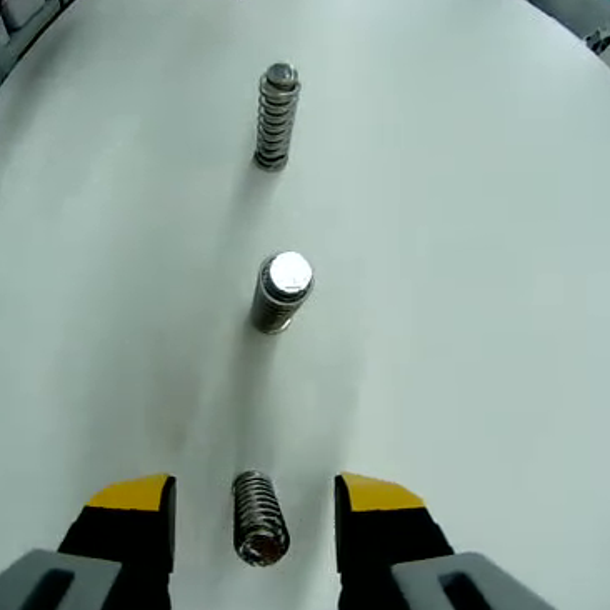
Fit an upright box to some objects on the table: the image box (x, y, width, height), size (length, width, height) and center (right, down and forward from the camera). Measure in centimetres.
- metal spring: [232, 470, 58, 97], [1.6, 1.5, 6.0], [-1.4, 7.0, 10.6] cm
- silver metal cylinder: [255, 63, 45, 109], [1.5, 1.3, 6.0], [-1.1, -7.8, 13.8] cm

